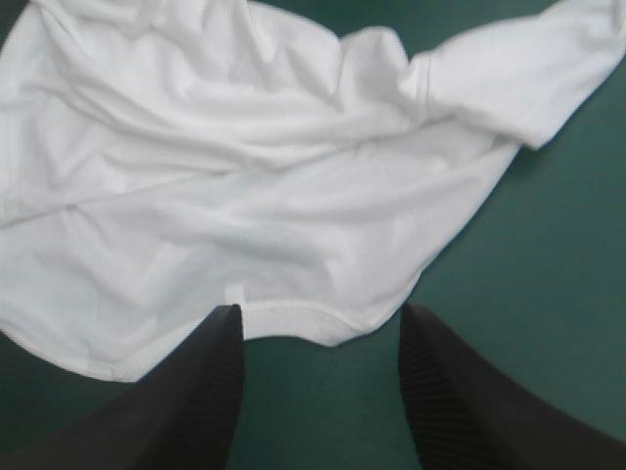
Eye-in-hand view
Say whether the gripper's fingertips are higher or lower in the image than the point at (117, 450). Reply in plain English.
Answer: The gripper's fingertips are higher in the image.
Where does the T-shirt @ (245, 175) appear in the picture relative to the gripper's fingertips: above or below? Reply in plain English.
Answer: The T-shirt @ (245, 175) appears above the gripper's fingertips in the picture.
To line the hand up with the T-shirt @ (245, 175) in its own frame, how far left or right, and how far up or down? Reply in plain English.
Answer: Move 5.6 cm to the left and 3.6 cm down.
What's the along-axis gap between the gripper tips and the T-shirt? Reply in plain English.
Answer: 26.8 cm in the pointing direction.
